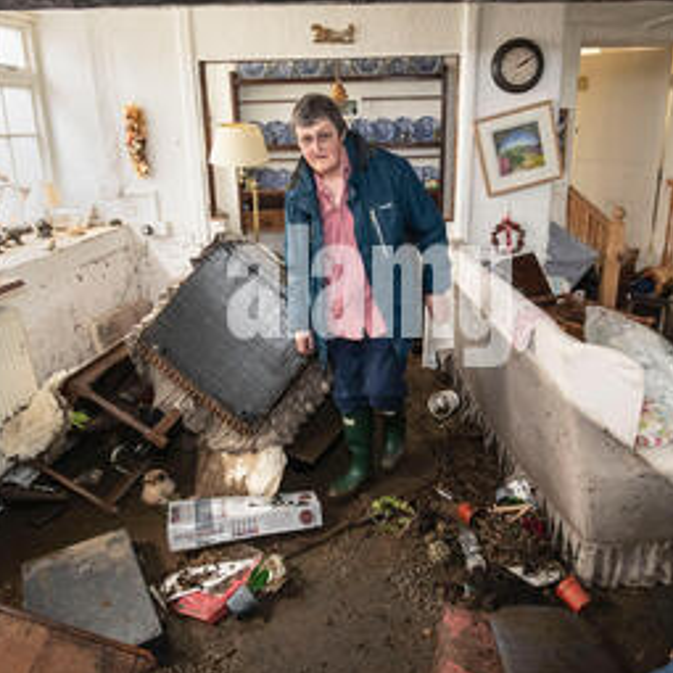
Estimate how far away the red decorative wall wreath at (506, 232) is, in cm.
376.8
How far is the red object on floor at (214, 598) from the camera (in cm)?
203.7
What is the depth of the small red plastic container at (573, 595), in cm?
203.2
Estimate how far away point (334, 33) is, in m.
3.691
